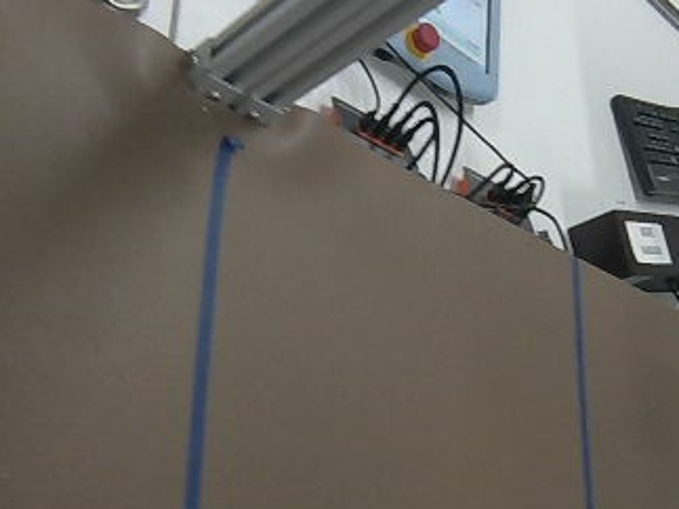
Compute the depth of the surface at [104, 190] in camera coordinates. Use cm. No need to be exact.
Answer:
About 61cm.
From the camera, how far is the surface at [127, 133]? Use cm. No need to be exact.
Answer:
About 64cm from the camera.
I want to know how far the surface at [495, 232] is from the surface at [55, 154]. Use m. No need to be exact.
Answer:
My estimate is 0.40m.
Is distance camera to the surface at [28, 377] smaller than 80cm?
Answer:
yes
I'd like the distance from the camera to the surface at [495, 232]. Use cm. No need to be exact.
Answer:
Looks like 86cm.
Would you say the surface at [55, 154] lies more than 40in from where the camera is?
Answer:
no
